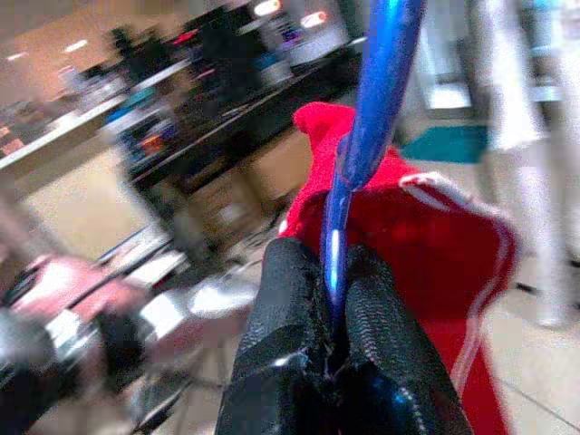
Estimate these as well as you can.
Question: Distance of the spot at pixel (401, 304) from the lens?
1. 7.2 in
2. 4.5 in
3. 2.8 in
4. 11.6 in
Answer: 3

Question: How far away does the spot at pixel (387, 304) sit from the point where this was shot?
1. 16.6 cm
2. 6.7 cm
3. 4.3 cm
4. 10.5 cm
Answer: 2

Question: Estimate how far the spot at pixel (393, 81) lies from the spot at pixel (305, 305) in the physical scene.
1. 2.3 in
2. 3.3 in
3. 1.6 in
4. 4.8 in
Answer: 3

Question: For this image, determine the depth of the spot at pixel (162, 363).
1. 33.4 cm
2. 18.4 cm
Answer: 1

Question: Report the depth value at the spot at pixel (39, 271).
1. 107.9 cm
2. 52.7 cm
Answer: 1

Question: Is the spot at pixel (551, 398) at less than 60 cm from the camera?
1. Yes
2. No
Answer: 2

